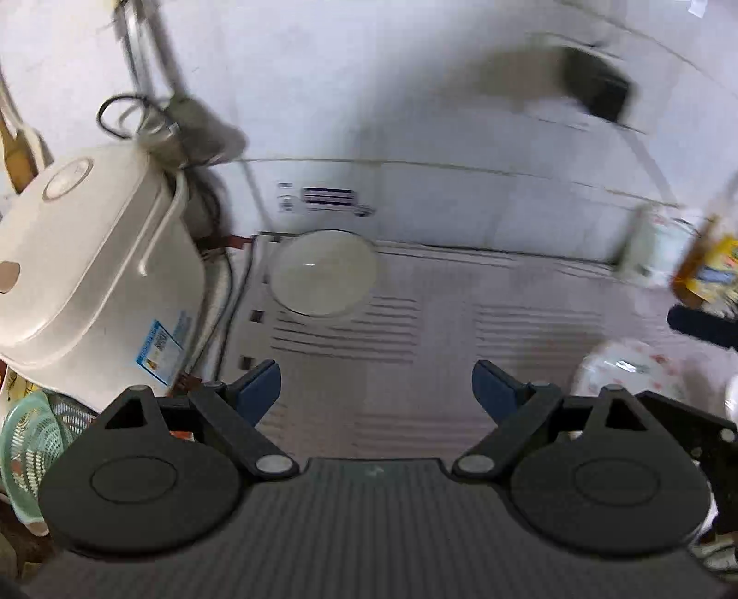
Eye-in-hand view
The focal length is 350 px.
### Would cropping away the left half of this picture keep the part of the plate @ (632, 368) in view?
yes

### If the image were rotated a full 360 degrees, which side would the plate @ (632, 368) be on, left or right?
right

